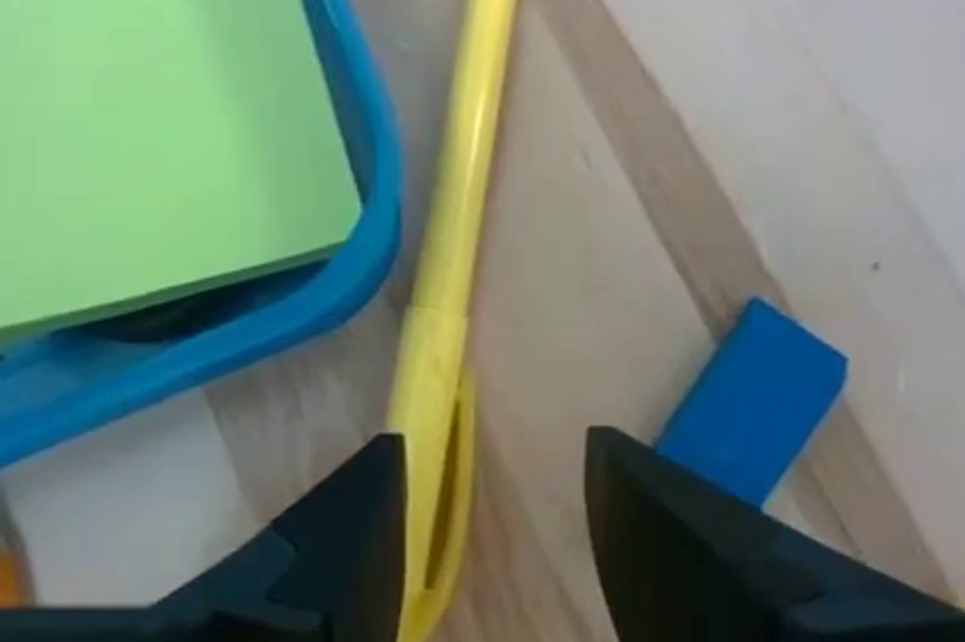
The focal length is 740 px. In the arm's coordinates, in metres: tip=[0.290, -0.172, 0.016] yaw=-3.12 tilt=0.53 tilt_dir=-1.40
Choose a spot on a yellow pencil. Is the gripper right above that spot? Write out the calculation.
Yellow pencil: at (454, 260)
Where the gripper would land: (494, 464)
Gap right in the picture ≈ -0.006 m
Gap up in the picture ≈ 0.036 m
Picture right, in the arm's axes = (cos(yaw), sin(yaw)) = (cos(-3.12), sin(-3.12)) = (-1.000, -0.022)
Picture up, in the arm's axes = (-sin(yaw), cos(yaw)) = (0.022, -1.000)
Move = gap right × picture right + gap up × picture up = -0.006 × (-1.000, -0.022) + 0.036 × (0.022, -1.000) = (0.007, -0.036) m
Goal = tip + move = (0.290, -0.172) + (0.007, -0.036) = (0.297, -0.208) m
Distance to move = √(0.007² + (-0.036)²) = 0.037 m
Lined up (within 0.02 m)? 0.037 ≥ 0.02, so no
